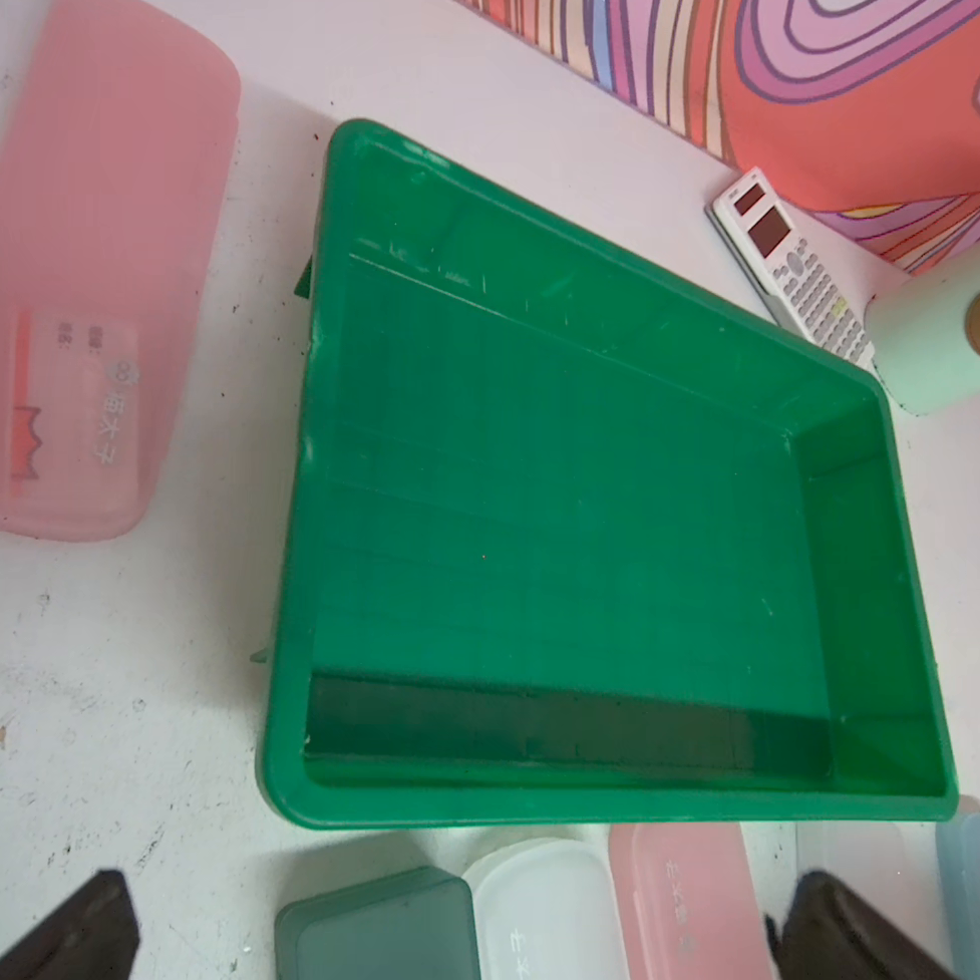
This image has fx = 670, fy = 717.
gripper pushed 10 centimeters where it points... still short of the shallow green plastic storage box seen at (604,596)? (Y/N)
Y
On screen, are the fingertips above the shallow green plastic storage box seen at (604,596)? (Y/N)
N
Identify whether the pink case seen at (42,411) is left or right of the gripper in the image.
left
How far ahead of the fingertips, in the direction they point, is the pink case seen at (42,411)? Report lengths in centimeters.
15.4 centimeters
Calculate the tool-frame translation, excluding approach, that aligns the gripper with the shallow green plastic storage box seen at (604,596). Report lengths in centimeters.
right 7.6 centimeters; down 9.6 centimeters
